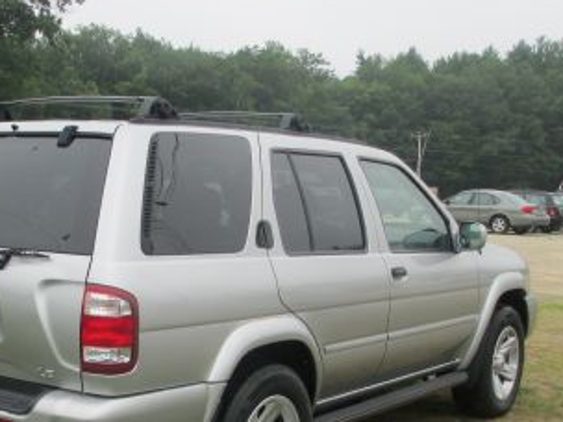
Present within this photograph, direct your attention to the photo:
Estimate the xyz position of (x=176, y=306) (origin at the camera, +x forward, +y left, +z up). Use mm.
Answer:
(3671, 423, -386)

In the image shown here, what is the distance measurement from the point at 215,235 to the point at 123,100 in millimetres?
758

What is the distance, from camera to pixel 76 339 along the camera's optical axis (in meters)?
3.44

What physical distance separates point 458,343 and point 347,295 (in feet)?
5.05

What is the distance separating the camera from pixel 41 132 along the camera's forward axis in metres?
4.04

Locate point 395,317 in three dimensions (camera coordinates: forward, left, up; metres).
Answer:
(5.19, -0.63, -0.60)

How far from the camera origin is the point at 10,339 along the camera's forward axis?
356 cm

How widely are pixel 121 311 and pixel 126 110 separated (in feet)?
3.75

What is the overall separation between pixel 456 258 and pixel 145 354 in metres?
2.93

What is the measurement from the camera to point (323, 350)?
4577mm

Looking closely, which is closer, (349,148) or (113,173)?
(113,173)

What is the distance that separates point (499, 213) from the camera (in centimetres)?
3295

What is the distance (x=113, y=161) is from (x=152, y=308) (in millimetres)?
644

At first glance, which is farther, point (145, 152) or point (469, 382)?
point (469, 382)

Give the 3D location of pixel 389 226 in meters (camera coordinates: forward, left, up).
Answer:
(5.39, -0.62, -0.10)

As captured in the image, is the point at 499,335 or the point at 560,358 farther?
the point at 560,358

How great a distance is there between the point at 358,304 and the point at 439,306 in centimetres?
101

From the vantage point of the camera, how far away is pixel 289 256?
4420 mm

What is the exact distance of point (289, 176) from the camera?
185 inches

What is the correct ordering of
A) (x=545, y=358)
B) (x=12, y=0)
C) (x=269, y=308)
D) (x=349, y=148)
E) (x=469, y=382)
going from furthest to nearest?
(x=12, y=0), (x=545, y=358), (x=469, y=382), (x=349, y=148), (x=269, y=308)

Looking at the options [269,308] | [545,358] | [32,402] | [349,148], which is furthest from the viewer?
[545,358]

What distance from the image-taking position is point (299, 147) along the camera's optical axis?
16.0 ft

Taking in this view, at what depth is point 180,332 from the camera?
368cm
